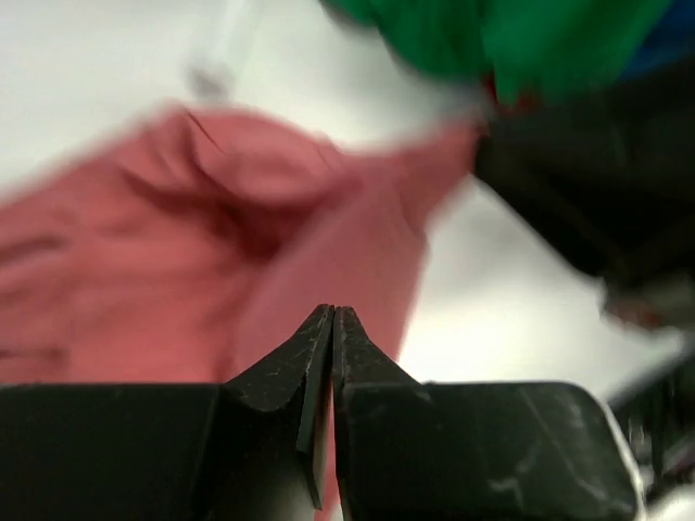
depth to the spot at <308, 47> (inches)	17.1
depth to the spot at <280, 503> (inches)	2.4
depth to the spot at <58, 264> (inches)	10.5
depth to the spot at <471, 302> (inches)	16.4
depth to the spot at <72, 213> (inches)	11.2
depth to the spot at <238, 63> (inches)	15.9
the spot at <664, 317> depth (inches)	4.8
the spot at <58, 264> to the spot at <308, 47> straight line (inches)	12.4
